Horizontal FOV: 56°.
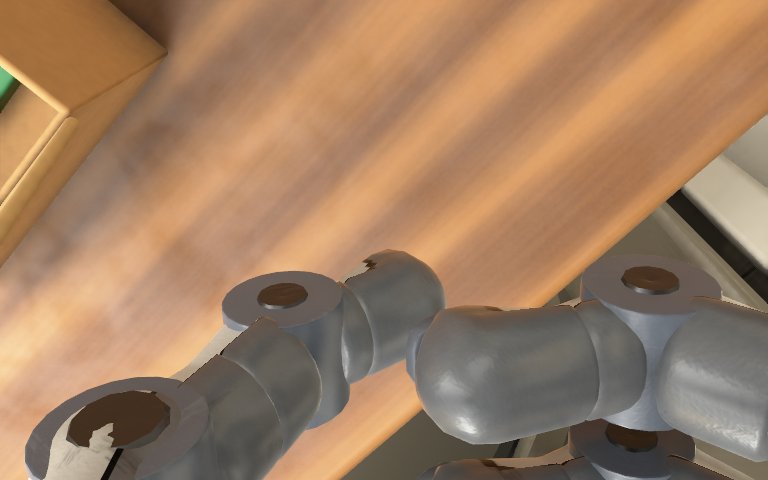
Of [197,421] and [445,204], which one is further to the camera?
[445,204]

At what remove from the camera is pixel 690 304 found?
0.083 m

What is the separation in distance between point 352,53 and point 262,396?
0.752 ft

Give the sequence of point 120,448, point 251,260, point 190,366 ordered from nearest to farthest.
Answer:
point 120,448 → point 190,366 → point 251,260

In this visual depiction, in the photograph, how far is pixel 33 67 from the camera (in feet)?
0.699

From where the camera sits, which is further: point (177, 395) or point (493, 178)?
point (493, 178)

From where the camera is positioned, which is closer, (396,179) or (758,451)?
(758,451)

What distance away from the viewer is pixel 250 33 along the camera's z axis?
0.298m

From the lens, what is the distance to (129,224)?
13.16 inches

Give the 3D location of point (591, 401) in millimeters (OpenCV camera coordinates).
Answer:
(23, 18, 82)

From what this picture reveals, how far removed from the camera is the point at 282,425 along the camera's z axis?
0.316 ft

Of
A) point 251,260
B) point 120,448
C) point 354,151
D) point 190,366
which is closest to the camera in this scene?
point 120,448

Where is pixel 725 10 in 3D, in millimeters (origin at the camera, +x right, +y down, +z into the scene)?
(136, -92, 291)

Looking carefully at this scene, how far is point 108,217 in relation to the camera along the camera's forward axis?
333 millimetres

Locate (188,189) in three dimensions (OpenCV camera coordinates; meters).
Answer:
(-0.088, -0.023, 0.327)

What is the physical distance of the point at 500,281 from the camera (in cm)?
34.2

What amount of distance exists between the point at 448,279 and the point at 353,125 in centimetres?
8.6

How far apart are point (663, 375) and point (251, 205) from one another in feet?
0.871

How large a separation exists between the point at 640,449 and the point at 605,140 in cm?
23.8

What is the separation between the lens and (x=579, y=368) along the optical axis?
3.16 inches

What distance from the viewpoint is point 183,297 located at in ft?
1.146

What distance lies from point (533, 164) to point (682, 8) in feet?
0.278
